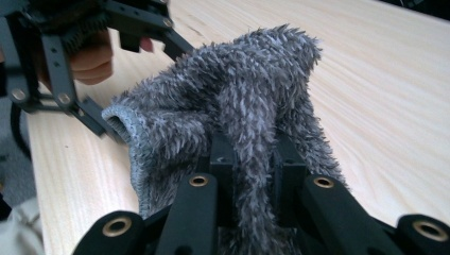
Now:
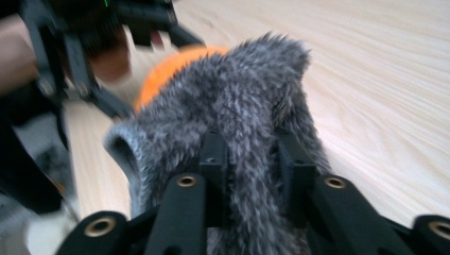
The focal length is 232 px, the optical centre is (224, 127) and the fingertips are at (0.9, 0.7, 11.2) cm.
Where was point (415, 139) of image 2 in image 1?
[391, 175]
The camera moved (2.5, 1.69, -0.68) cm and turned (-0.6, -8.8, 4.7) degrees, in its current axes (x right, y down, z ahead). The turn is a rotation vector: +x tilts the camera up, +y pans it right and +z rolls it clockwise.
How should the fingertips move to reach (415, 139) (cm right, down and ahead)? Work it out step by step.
In image 1: (391, 175)
Lens distortion: small
Without the rotation = (391, 175) rotated by (0.6, 8.8, -4.7) degrees = (456, 162)
Shift in x = 456 - 415 = 41 px
Pixels from centre = 456 - 224 = 232 px
Depth = (focal length * move right - pixels from centre * move ahead) / shift = (232 * 2.5 - 232 * (-0.68)) / 41 = (580 - (-157.76)) / 41 = 737.76 / 41 = 18.0 cm
Right of the camera: about 15.0 cm
Down from the camera: about 1.0 cm
Offset = (right, down, depth) - fingertips = (15.0, 1.0, 18.0) - (0.9, 0.7, 11.2) = (14.1, 0.3, 6.8) cm
Would the fingertips close on that exact spot? no
